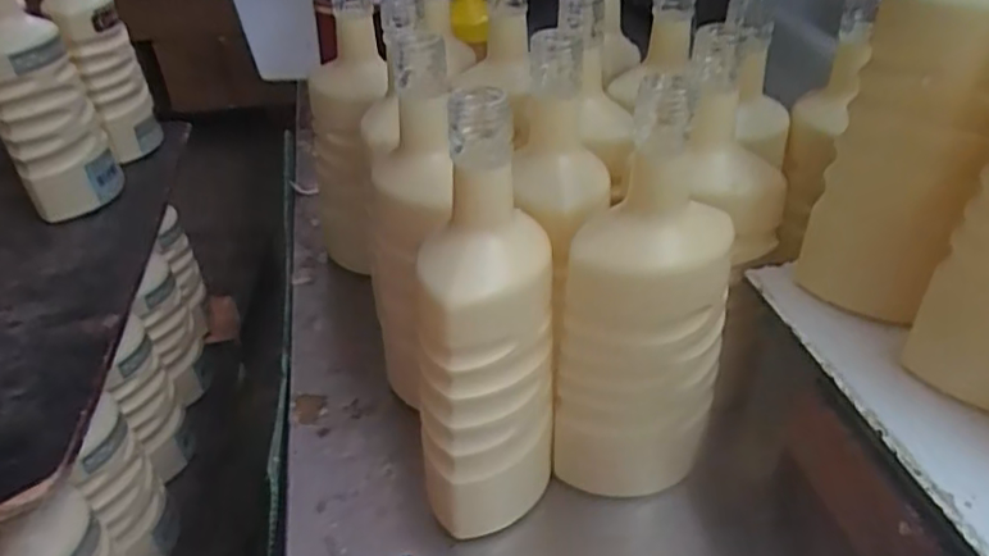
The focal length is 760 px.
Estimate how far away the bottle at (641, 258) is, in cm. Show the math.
Endpoints: (671, 73), (623, 496)
Physical size ~ 24.4 cm
Apparent size = sqrt((671 - 623)**2 + (496 - 73)**2) = 426 px
Depth = focal length * physical size / apparent size = 760 * 24.4 / 426 = 43.5 cm
